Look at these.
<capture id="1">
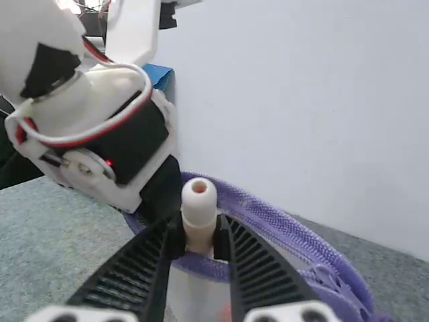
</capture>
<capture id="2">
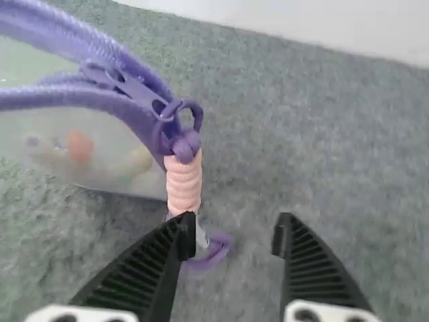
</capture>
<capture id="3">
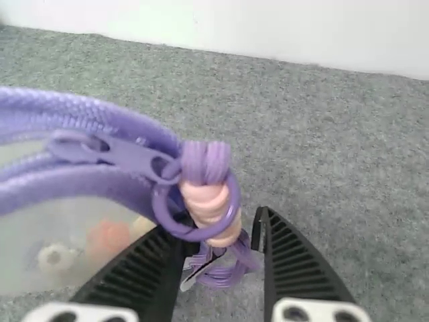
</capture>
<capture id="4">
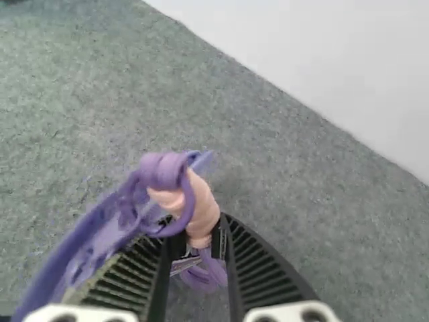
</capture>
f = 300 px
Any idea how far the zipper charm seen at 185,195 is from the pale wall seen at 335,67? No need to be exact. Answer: 393 mm.
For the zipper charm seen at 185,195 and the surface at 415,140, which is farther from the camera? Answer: The surface at 415,140.
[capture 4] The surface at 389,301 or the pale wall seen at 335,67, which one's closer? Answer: The surface at 389,301.
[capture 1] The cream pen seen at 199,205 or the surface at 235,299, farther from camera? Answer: The cream pen seen at 199,205.
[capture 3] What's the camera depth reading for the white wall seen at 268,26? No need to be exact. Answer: 387 mm.
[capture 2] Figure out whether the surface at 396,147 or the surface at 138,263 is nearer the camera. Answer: The surface at 138,263.
